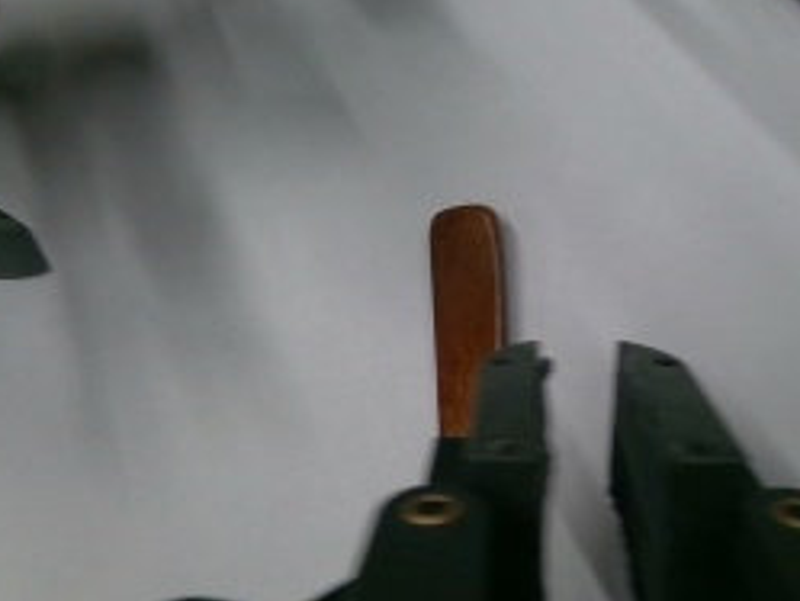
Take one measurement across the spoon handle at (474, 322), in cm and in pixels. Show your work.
True size ≈ 1.5 cm
Endpoints: (435, 322), (506, 322)
Size in pixels = 506 - 435 = 71 px
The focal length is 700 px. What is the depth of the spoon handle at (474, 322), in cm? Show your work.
Distance from the camera = focal length * true size / size in pixels = 700 * 1.5 / 71 = 14.8 cm
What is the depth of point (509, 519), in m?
0.075
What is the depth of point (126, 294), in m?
0.171
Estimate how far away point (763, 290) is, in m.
0.139
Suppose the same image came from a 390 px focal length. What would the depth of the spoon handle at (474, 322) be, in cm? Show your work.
Distance from the camera = focal length * true size / size in pixels = 390 * 1.5 / 71 = 8.2 cm
